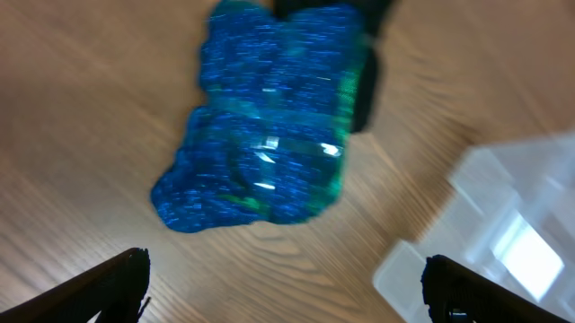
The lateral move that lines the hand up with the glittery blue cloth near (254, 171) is three centimetres left.
